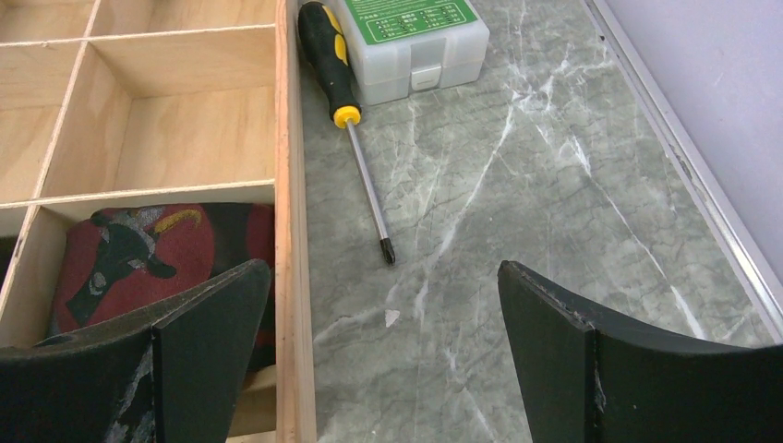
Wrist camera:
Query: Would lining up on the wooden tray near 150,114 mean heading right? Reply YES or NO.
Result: NO.
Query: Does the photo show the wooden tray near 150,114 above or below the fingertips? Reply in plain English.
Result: In the photo, the wooden tray near 150,114 is above the fingertips.
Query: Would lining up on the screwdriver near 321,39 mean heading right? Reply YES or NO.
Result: NO.
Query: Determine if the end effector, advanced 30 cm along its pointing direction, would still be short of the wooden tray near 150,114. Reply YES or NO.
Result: NO.
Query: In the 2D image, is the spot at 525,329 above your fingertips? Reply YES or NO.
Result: NO.
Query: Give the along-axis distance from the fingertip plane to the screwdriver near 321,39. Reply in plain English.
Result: The along-axis distance from the fingertips to the screwdriver near 321,39 works out to 0.182 m.
